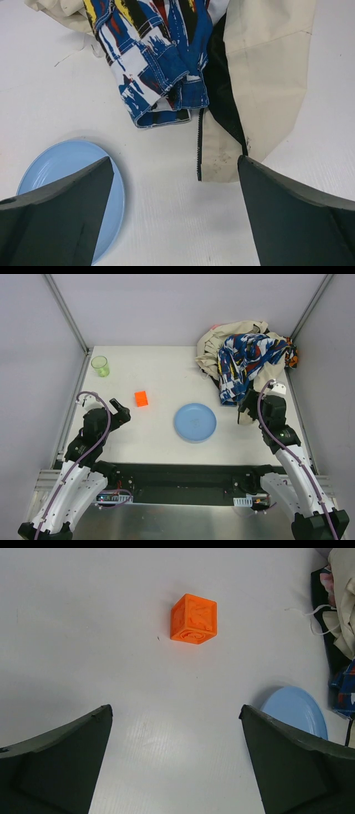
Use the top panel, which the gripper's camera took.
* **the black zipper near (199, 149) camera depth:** 33 cm
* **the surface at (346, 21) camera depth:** 32 cm
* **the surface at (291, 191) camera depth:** 9 cm
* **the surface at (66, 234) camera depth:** 9 cm
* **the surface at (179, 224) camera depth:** 31 cm
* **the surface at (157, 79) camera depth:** 26 cm
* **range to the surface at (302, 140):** 29 cm
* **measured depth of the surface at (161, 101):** 31 cm
